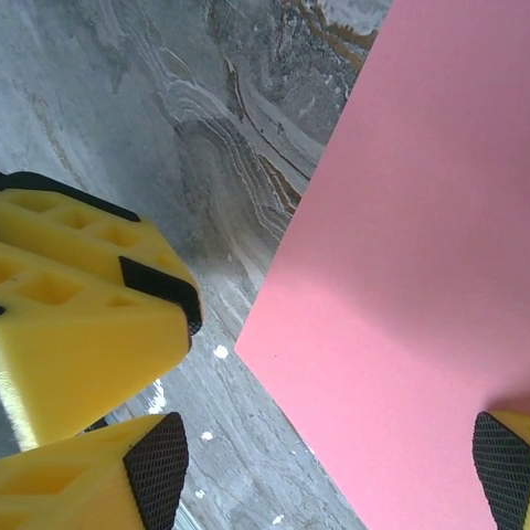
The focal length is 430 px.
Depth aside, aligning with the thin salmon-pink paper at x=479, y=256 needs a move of 2.6 centimetres right and 4.0 centimetres up.
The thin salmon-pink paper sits 7.9 centimetres from the camera.
